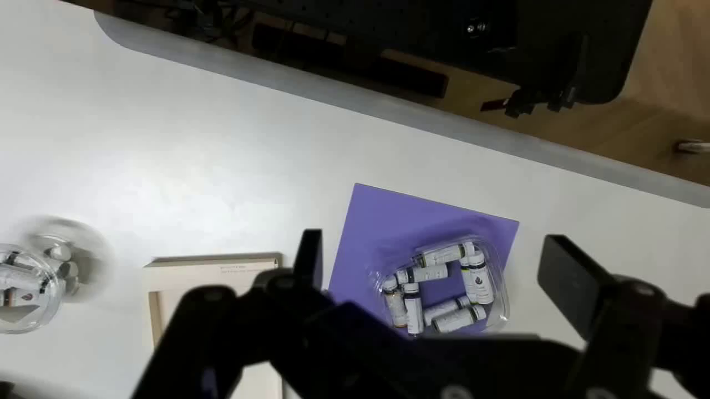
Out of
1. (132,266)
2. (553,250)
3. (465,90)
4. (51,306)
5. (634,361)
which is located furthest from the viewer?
(465,90)

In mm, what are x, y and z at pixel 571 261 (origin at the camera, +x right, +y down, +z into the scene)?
(72, 20, 137)

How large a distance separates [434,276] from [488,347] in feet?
1.652

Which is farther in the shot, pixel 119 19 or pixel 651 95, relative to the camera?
pixel 651 95

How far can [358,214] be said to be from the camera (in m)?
0.597

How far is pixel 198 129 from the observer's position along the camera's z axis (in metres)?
0.553

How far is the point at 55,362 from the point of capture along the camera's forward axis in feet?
1.969

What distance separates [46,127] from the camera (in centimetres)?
53.5

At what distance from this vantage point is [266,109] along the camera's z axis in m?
0.556

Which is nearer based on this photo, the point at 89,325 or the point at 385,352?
the point at 385,352

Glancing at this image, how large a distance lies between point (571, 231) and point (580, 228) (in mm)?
16

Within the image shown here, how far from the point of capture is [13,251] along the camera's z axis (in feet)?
1.697

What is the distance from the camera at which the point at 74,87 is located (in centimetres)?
52.8

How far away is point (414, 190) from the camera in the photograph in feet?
1.961

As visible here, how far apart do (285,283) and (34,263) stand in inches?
22.20

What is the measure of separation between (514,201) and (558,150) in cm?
10.6

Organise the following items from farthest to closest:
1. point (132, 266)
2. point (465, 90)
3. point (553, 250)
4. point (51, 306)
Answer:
1. point (465, 90)
2. point (132, 266)
3. point (51, 306)
4. point (553, 250)

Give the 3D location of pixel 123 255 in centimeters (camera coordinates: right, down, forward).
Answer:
(-33.1, 7.7, 57.7)

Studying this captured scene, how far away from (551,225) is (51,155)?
0.718 m

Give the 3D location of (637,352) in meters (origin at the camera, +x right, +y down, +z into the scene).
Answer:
(0.057, 0.031, 0.084)

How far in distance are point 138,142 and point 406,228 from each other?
1.284 ft

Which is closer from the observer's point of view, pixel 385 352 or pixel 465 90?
pixel 385 352

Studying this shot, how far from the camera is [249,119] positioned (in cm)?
55.6
